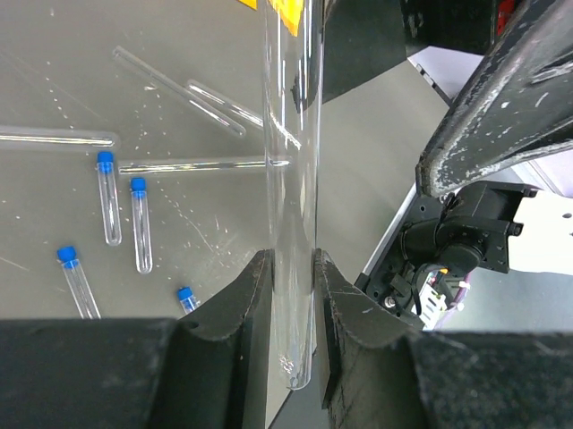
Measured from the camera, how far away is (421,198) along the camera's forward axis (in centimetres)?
47.5

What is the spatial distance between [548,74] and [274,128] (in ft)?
0.241

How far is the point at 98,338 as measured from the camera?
3.4 centimetres

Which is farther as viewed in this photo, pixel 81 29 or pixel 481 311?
pixel 481 311

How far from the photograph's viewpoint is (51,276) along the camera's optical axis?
29.0 cm

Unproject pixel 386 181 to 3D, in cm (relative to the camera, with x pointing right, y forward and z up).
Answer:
(12.7, 46.6, 4.4)

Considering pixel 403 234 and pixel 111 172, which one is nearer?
pixel 111 172

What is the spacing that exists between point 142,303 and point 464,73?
23.10 inches

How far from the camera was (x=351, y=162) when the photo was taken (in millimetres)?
446

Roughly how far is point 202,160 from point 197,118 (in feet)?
0.152

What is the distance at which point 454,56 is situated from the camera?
0.561 metres

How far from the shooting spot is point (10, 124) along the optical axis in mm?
296

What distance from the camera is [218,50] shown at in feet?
1.288

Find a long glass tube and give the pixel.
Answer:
[292, 179]

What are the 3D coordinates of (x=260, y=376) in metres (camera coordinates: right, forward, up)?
(-0.007, 0.075, -0.035)

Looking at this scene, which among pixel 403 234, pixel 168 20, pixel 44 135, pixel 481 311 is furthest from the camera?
pixel 481 311

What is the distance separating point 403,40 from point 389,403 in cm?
17.7

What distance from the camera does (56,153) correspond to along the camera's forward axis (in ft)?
1.008
